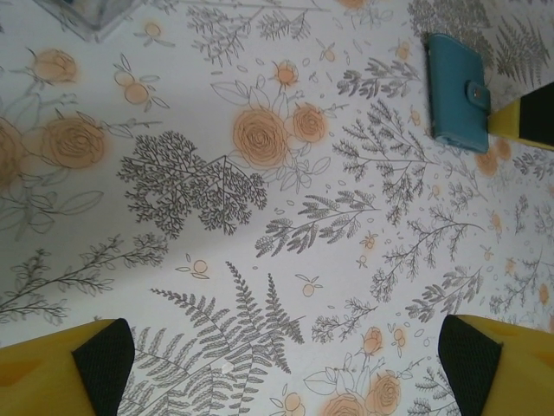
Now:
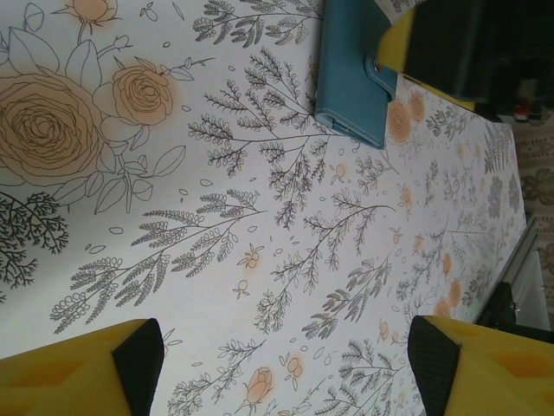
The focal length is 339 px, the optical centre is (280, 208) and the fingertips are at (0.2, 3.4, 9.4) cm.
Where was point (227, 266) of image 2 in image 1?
[353, 243]
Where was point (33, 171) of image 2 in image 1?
[254, 161]
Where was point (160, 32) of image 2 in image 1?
[319, 89]
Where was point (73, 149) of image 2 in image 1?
[272, 151]
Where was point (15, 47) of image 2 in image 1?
[252, 96]
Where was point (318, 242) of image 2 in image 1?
[418, 241]
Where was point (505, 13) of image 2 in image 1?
out of view
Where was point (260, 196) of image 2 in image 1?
[375, 198]
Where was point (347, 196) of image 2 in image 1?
[441, 211]
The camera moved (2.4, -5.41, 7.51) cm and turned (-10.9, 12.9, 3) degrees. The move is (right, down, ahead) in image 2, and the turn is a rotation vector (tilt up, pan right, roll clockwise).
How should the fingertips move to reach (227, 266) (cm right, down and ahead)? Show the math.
Same point in image 1: (353, 243)
Lens distortion: small
With the camera's turn undone = (353, 243) rotated by (10.9, -12.9, -3) degrees = (275, 176)
Parallax in y = 176 - 266 = -90 px
Pixels from centre = 176 - 208 = -32 px
Depth = (focal length · move down - pixels from centre · move ahead) / parallax = (339 · (-5.41) - (-32) · 7.51) / (-90) = (-1833.99 - (-240.32)) / (-90) = -1593.67 / (-90) = 17.7 cm
Right of the camera = (x - centre x) · depth / focal length = (227 - 280) · 17.7 / 339 = -2.8 cm
Down from the camera = (y - centre y) · depth / focal length = (266 - 208) · 17.7 / 339 = 3.0 cm
Offset = (right, down, depth) - fingertips = (-2.8, 3.0, 17.7) - (0.2, 3.4, 9.4) = (-3.0, -0.4, 8.3) cm
Would closing now pinch that exact spot? no
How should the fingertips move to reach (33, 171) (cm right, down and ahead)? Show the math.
Same point in image 1: (254, 161)
Lens distortion: small
With the camera's turn undone = (254, 161) rotated by (10.9, -12.9, -3) degrees = (167, 92)
Parallax in x = 167 - 33 = 134 px
Pixels from centre = 167 - 280 = -113 px
Depth = (focal length · move right - pixels from centre · move ahead) / parallax = (339 · 2.4 - (-113) · 7.51) / 134 = (813.6 - (-848.63)) / 134 = 1662.23 / 134 = 12.4 cm
Right of the camera ≈ -9.2 cm
Down from the camera ≈ -1.4 cm
Offset = (right, down, depth) - fingertips = (-9.2, -1.4, 12.4) - (0.2, 3.4, 9.4) = (-9.4, -4.8, 3.0) cm
Would closing now pinch that exact spot? no
